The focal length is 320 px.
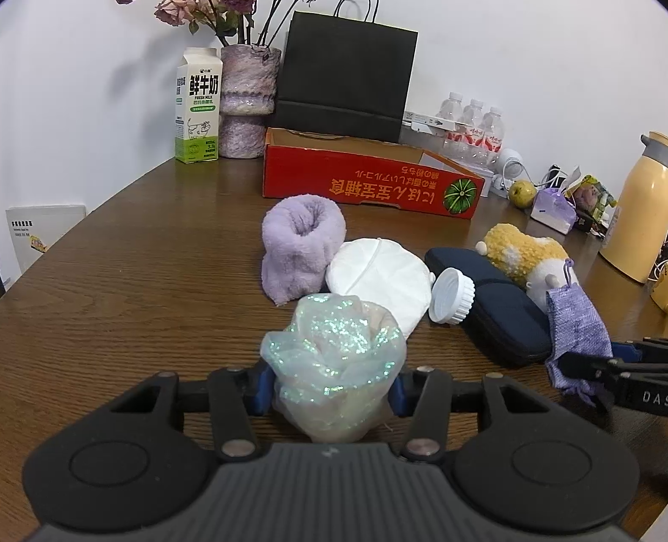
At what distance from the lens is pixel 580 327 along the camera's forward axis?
0.173 meters

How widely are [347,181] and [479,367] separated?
11.60 inches

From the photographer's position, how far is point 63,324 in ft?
0.510

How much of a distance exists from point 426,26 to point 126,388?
2.794 ft

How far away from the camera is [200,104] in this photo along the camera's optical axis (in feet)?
1.612

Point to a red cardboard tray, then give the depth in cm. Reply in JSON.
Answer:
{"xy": [367, 183], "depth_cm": 41.1}

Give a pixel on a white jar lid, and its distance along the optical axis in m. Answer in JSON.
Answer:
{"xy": [452, 295], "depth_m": 0.207}

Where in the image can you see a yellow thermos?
(638,217)

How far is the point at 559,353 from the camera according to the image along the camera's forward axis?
0.580 feet

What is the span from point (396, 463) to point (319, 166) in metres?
0.376

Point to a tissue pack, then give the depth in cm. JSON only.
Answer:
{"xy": [553, 208], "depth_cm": 56.0}

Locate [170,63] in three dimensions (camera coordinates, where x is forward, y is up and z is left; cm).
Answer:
(55.2, 49.5, 38.3)

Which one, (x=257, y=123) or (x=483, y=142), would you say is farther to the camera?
(x=483, y=142)

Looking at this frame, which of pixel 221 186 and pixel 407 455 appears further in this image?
pixel 221 186

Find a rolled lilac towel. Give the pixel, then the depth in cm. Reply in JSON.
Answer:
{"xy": [300, 246], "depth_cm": 19.1}

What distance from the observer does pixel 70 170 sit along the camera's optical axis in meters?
0.629

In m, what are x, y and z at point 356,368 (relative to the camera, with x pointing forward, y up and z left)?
(0.104, -0.033, -0.008)

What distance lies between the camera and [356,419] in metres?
0.102

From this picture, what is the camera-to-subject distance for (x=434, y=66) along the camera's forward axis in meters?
0.624

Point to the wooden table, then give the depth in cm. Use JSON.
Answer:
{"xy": [143, 293], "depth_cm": 20.1}

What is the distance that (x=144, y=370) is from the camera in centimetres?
14.7

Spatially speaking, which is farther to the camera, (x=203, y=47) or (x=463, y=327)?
(x=203, y=47)

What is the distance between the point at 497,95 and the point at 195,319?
33.99 inches
